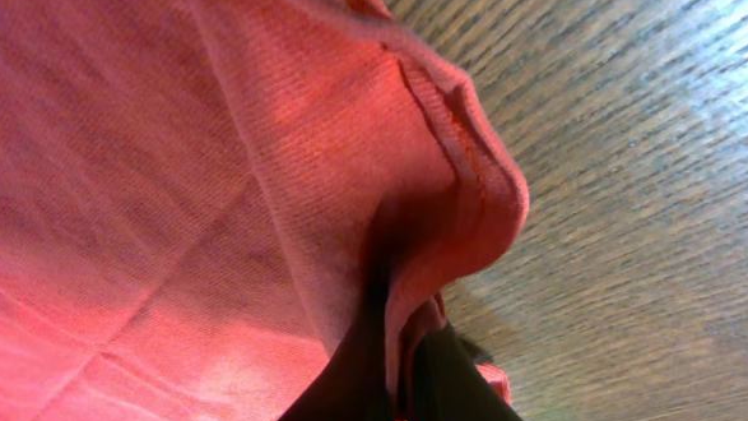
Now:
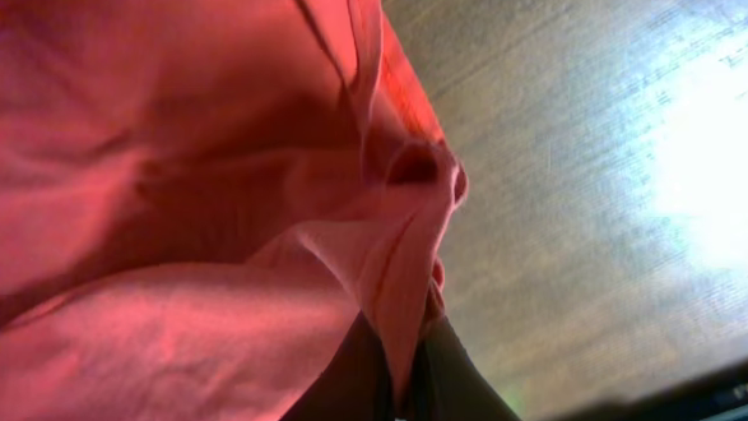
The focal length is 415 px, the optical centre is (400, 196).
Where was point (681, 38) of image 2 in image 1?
out of view
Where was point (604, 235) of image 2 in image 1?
[740, 358]
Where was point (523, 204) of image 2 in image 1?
[521, 302]
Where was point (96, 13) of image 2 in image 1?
out of view
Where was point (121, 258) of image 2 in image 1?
out of view
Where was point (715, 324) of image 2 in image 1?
out of view
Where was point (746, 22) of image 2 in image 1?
out of view
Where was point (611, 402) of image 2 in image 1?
out of view
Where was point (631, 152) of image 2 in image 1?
out of view
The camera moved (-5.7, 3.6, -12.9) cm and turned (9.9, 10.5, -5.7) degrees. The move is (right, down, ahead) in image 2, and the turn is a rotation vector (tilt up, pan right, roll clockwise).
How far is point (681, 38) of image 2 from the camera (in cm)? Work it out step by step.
Match in image 1: out of view, so can't triangulate
Depth ≈ 17.9 cm
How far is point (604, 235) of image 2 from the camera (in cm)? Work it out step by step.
Match in image 1: (740, 358)
Lens distortion: small
Without the rotation = (740, 358) rotated by (-9.9, -10.5, 5.7) degrees = (631, 451)
Shift in y = 451 - 235 = 216 px
Pixels from centre = 451 - 196 = 255 px
Depth = (focal length * move down - pixels from centre * move ahead) / shift = (415 * 3.6 - 255 * (-12.9)) / 216 = (1494 - (-3289.5)) / 216 = 4783.5 / 216 = 22.1 cm
